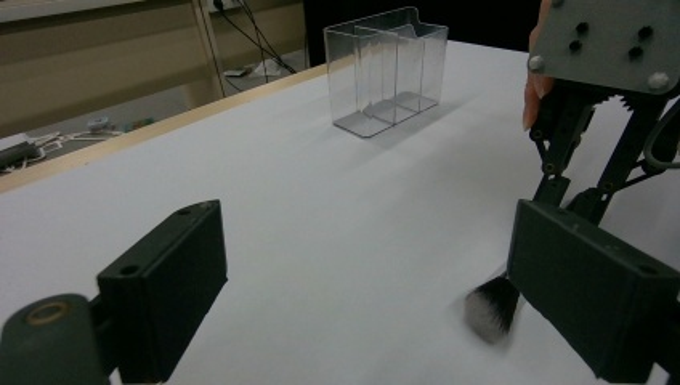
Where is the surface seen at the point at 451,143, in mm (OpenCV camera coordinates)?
(110, -48, 344)

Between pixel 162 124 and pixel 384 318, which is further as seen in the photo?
pixel 162 124

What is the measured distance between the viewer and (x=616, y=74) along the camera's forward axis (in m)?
0.153

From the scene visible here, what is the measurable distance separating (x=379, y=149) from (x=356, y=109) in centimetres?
4.8

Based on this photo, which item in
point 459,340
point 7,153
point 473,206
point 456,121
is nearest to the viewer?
point 459,340

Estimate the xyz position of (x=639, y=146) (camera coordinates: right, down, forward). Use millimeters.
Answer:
(161, -25, 186)

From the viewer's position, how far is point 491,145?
33.5cm

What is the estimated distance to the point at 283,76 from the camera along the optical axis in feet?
5.407

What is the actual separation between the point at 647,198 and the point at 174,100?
2.157 metres

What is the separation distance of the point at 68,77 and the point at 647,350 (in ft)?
5.234

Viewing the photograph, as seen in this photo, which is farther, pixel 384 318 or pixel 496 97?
pixel 496 97

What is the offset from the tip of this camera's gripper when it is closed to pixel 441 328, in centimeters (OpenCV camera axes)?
(4.6, 6.6, 7.5)

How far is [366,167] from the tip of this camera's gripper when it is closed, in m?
0.209

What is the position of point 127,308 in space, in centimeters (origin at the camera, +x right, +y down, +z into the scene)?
(-3.8, 2.1, 6.1)

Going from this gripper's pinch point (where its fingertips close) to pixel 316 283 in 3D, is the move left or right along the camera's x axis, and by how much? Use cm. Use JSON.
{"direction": "left", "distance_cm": 2.4}

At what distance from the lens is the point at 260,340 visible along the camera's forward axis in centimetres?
19.0

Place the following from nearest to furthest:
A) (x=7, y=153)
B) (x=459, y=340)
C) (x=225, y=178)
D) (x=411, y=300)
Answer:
(x=459, y=340) < (x=411, y=300) < (x=225, y=178) < (x=7, y=153)

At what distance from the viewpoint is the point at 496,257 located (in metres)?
0.225

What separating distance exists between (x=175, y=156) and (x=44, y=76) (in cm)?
121.6

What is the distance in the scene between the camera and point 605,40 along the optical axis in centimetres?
15.1

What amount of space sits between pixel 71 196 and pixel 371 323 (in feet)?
0.980

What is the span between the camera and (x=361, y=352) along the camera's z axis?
7.14 inches

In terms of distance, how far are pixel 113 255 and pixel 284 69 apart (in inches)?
60.82

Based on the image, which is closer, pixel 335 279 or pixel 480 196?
pixel 335 279

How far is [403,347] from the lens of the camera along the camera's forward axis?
18.2cm

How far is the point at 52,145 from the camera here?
1.758 metres

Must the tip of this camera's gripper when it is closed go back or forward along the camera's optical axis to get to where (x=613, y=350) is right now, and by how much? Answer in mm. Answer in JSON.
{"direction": "back", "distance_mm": 49}
